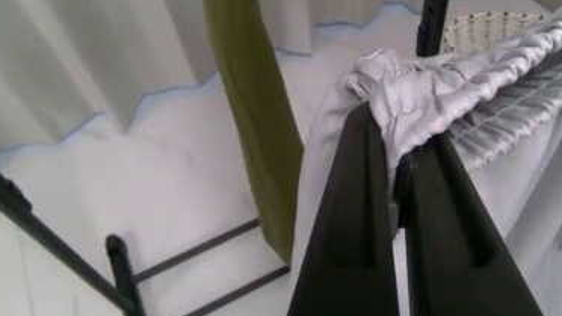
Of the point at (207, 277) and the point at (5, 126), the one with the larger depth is the point at (5, 126).
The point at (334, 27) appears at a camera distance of 1.59 m.
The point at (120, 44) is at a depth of 1.33 m.
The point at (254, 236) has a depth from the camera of 1.20 m.
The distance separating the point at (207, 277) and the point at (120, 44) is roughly 0.64 m.
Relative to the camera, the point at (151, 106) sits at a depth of 1.48 m.
